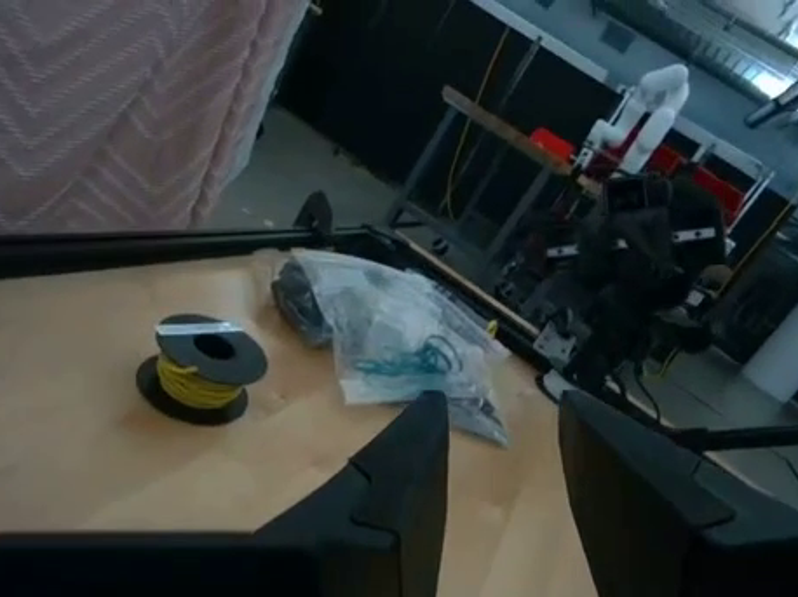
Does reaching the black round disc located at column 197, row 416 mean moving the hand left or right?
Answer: Left.
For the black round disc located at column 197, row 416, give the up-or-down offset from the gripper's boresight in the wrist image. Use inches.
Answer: 4.4 in down.
